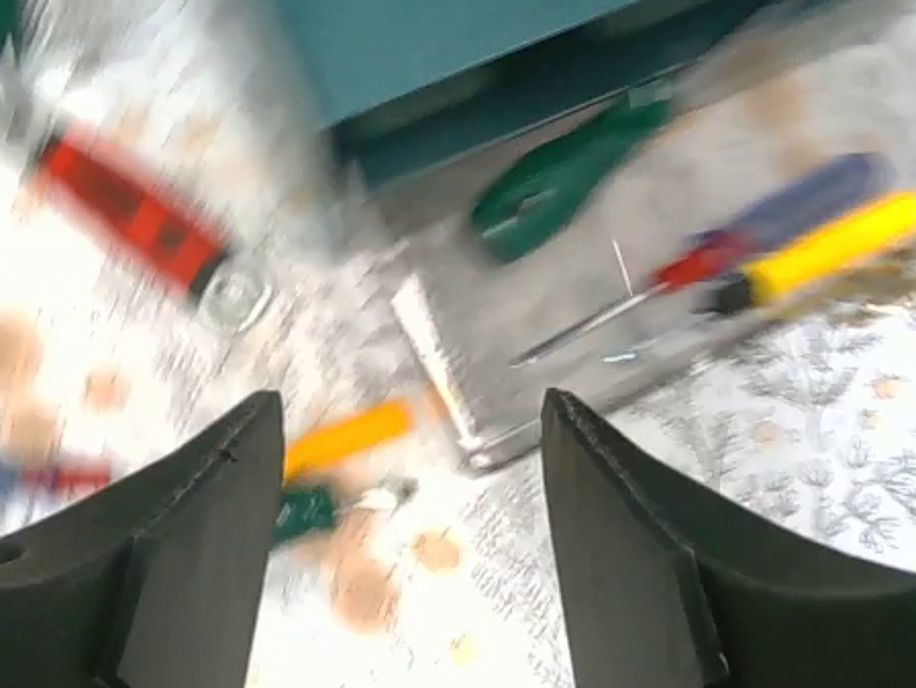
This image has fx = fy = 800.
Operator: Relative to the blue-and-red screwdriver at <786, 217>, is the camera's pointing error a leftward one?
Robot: yes
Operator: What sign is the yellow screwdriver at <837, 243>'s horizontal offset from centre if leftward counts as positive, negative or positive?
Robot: negative
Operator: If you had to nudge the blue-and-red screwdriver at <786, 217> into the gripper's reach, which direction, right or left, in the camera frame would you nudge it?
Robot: left
